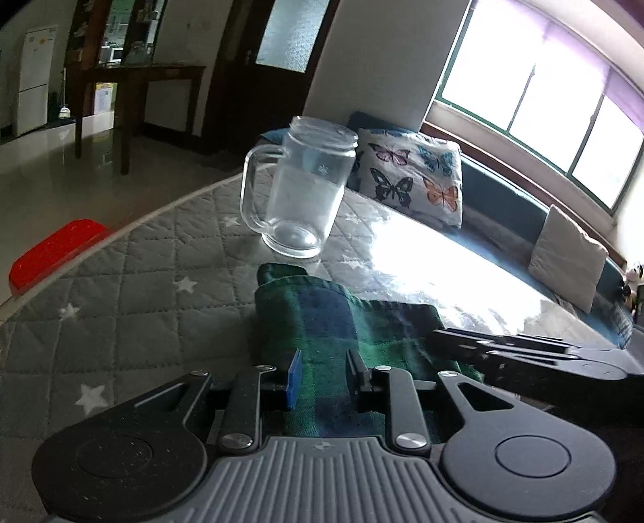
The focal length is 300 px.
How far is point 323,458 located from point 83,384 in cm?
19.7

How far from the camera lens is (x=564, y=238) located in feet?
4.555

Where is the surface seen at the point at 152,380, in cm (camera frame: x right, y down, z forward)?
(-12.1, 6.8, 17.8)

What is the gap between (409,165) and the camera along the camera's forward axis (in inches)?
55.61

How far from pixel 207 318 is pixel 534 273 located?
1.870 m

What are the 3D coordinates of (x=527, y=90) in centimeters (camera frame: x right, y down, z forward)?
(169.9, -161.8, 168.5)

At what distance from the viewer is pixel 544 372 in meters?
0.126

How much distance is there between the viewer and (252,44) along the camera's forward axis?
1821 mm

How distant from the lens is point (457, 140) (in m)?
1.826

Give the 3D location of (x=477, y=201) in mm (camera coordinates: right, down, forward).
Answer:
(921, -493, 1593)

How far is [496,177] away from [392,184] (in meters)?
0.782

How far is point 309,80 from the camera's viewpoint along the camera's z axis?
5.537 ft

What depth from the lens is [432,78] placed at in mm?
1451

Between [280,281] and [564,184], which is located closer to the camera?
[280,281]

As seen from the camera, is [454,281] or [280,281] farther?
[454,281]

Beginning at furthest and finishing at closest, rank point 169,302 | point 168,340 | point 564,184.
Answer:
point 564,184
point 169,302
point 168,340

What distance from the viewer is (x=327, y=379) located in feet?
0.587

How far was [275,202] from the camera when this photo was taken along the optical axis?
305 millimetres

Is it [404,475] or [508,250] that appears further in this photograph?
[508,250]

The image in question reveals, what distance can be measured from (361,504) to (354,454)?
1.4 centimetres

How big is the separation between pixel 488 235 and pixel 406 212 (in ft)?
2.122

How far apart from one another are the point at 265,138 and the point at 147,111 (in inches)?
78.09

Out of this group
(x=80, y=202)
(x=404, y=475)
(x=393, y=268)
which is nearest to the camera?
(x=404, y=475)
